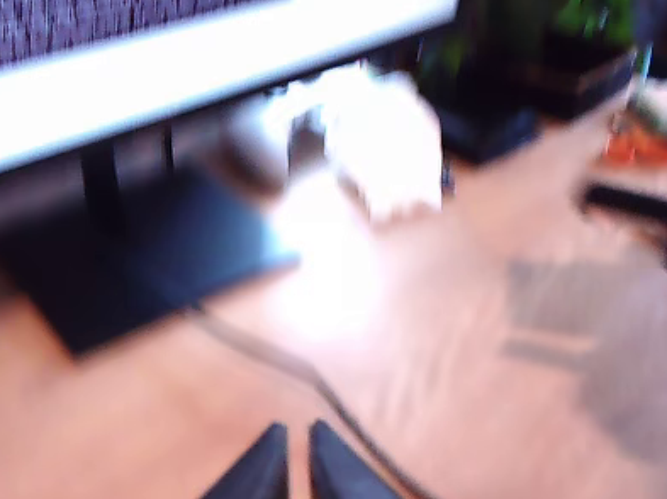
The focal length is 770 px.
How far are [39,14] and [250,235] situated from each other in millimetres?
262

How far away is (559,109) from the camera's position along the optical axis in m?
0.795

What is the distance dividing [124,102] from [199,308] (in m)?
0.163

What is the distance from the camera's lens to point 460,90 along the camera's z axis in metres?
0.799

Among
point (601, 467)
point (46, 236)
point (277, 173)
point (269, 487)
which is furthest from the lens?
point (277, 173)

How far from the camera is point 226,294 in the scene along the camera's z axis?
569 mm

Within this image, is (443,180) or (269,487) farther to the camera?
(443,180)

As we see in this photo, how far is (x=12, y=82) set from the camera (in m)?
0.411

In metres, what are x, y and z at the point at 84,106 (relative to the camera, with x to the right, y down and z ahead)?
(-0.144, -0.083, 0.440)

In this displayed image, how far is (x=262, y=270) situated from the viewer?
585 mm

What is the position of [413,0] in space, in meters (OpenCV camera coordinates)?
(0.058, -0.183, 0.580)

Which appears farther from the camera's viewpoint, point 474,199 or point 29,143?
point 474,199

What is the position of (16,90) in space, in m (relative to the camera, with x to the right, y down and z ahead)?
(-0.173, -0.087, 0.413)

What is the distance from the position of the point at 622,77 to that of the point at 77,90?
59.4 centimetres

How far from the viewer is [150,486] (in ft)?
1.355

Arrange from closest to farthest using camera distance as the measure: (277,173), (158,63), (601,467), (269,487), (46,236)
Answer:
(269,487) → (601,467) → (158,63) → (46,236) → (277,173)

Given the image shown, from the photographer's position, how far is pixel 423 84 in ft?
2.441

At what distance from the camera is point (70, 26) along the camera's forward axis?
1.384ft

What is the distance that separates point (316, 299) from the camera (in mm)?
562

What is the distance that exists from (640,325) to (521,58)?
314 mm

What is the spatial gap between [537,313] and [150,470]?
27.9 cm

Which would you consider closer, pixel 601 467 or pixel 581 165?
pixel 601 467

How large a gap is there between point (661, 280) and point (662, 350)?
0.267ft
